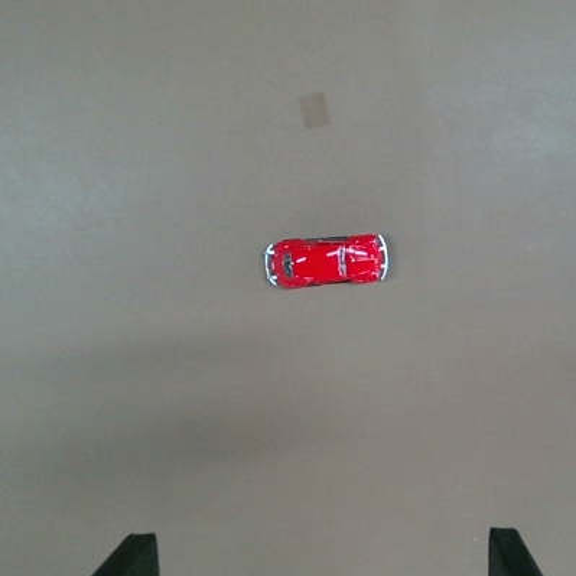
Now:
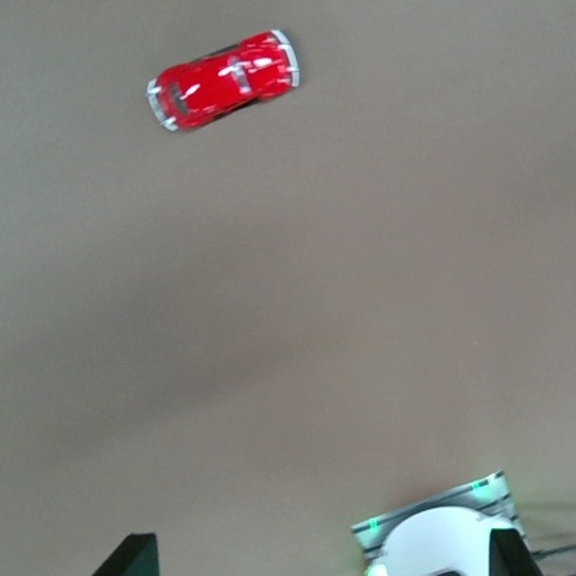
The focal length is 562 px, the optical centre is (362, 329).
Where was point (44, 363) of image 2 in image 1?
[88, 440]
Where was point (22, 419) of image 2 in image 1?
[45, 485]
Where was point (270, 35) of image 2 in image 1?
[376, 237]
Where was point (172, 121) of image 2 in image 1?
[275, 278]
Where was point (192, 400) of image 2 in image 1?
[202, 515]
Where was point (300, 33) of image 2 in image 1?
[398, 242]
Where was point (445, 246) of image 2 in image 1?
[470, 442]
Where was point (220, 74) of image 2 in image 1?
[326, 255]
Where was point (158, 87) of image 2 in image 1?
[274, 250]
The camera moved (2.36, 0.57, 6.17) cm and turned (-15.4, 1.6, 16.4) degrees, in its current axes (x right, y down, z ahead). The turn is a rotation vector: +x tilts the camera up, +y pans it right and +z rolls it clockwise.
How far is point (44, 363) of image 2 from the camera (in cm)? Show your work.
Match in image 1: (88, 440)
Lens distortion: small
Corrected for the turn = (88, 440) rotated by (15.4, -1.6, -16.4) degrees = (99, 363)
Disparity in x = 99 − 44 = 55 px
Pixels from centre = 99 − 362 = -263 px
Depth = (focal length × move right − pixels from centre × move ahead) / disparity = (562 × 2.36 − (-263) × 6.17) / 55 = (1326.32 − (-1622.71)) / 55 = 2949.03 / 55 = 53.6 cm
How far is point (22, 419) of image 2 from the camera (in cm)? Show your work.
Match in image 1: (45, 485)
Lens distortion: small
Corrected for the turn = (45, 485) rotated by (15.4, -1.6, -16.4) degrees = (77, 414)
Disparity in x = 77 − 22 = 55 px
Pixels from centre = 77 − 362 = -285 px
Depth = (focal length × move right − pixels from centre × move ahead) / disparity = (562 × 2.36 − (-285) × 6.17) / 55 = (1326.32 − (-1758.45)) / 55 = 3084.77 / 55 = 56.1 cm
